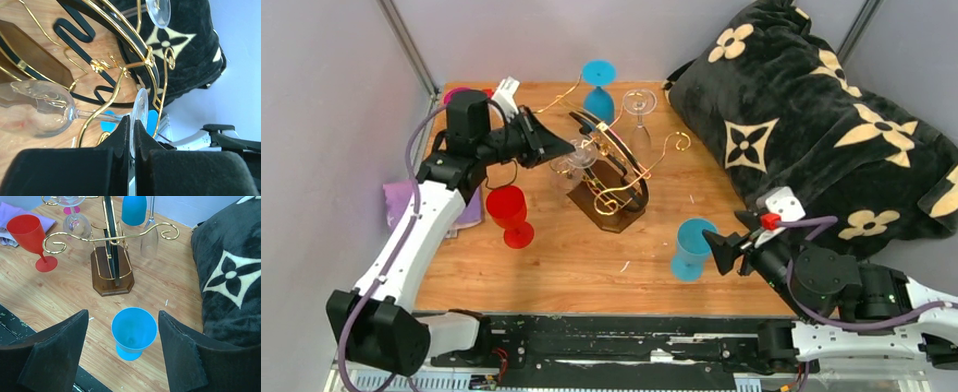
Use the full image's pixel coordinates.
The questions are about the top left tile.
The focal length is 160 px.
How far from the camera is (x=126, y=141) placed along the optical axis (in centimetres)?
8.6

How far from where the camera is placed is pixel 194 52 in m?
0.49

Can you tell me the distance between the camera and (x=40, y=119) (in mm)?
158

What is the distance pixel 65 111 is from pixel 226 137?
0.39 metres

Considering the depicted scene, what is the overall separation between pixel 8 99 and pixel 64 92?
5.3 cm

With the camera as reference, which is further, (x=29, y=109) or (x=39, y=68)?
(x=39, y=68)

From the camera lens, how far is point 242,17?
0.63 meters

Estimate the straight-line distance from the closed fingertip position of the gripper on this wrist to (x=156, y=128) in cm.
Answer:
32.1

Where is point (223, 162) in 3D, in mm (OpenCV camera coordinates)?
(18, 13, 31)

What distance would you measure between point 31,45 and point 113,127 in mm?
331

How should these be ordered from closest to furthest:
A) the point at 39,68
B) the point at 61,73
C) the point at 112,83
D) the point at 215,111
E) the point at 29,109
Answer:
1. the point at 29,109
2. the point at 112,83
3. the point at 39,68
4. the point at 61,73
5. the point at 215,111

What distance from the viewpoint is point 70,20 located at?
0.42 metres

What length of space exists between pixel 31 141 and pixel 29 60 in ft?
0.56

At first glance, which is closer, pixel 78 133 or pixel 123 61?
pixel 78 133

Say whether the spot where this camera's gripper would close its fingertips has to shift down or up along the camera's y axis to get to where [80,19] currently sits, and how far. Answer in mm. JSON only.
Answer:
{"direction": "up", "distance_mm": 95}

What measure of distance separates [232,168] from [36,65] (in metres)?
0.38

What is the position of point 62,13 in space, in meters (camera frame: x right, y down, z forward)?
(-0.182, -0.222, 0.404)

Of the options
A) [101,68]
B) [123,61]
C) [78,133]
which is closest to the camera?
[101,68]

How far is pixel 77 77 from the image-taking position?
43.9 cm

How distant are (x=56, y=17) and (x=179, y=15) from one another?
32.2 centimetres

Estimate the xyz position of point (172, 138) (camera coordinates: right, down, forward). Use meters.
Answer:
(0.242, 0.238, 0.981)

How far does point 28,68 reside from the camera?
30.7 cm

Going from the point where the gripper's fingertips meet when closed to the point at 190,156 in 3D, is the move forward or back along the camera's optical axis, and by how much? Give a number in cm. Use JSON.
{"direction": "back", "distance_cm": 11.7}

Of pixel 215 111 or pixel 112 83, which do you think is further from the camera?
pixel 215 111

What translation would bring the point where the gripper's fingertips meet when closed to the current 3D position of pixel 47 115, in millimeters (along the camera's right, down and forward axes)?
(-86, -2, 10)

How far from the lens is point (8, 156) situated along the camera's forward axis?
1.005 ft

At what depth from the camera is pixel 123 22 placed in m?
0.14
